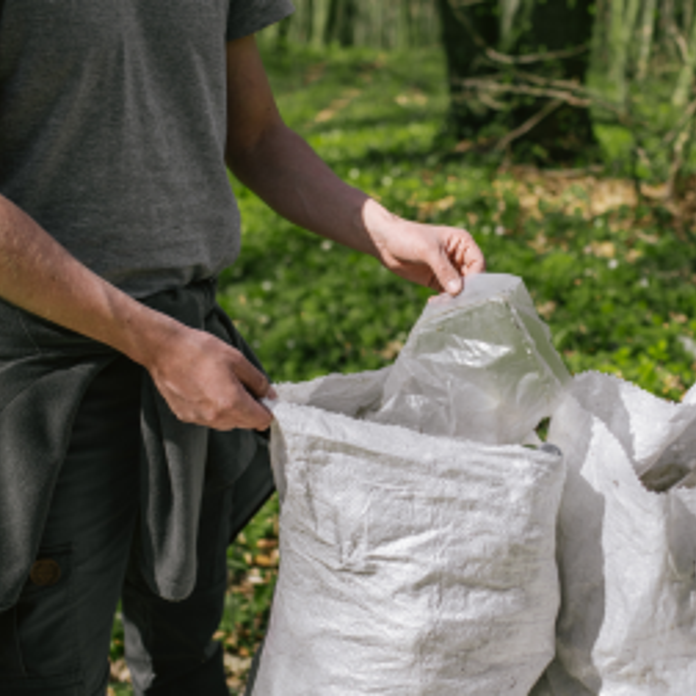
What is the Euclidean distance between the wrinkled plastic located at <476, 365> and point <219, 396>? (in millimeters) Format: JSON
Answer:
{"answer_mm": 293}
closer to camera: the wrinkled plastic located at <476, 365> or point <219, 396>? Format: JSON
Answer:
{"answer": "point <219, 396>"}
Can you see whether point <655, 595> or point <354, 208> is farther from the camera? Format: JSON
Answer:
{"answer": "point <354, 208>"}
